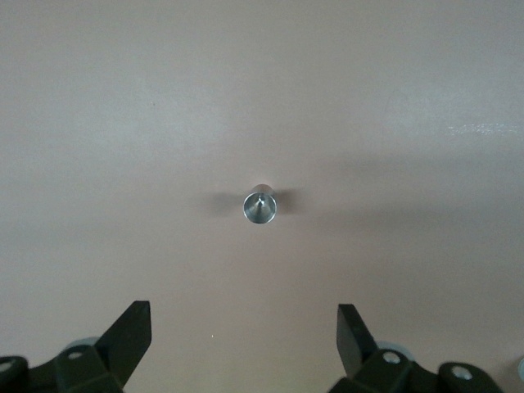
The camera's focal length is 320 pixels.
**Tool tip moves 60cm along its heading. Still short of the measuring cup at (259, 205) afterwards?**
no

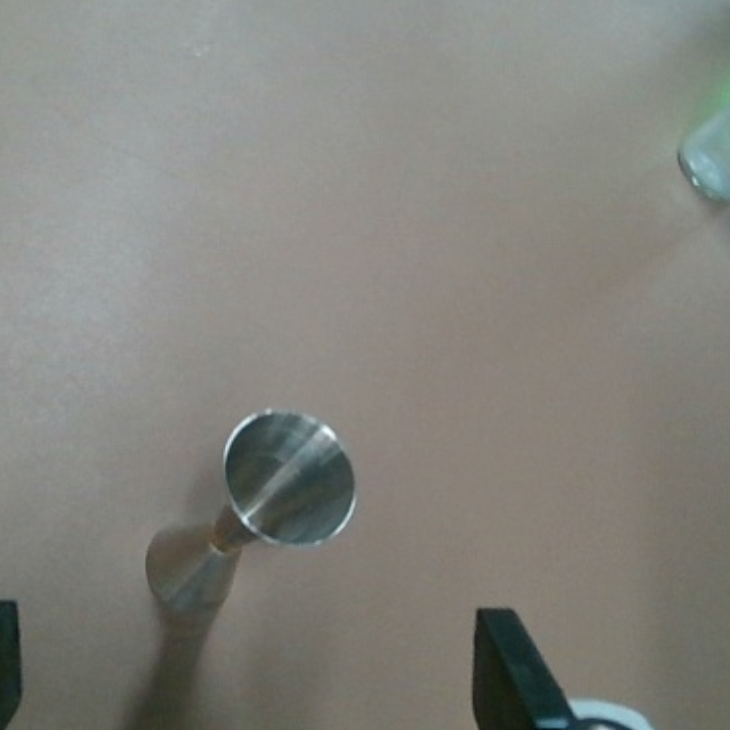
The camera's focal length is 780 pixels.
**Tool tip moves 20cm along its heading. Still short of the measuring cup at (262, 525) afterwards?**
no

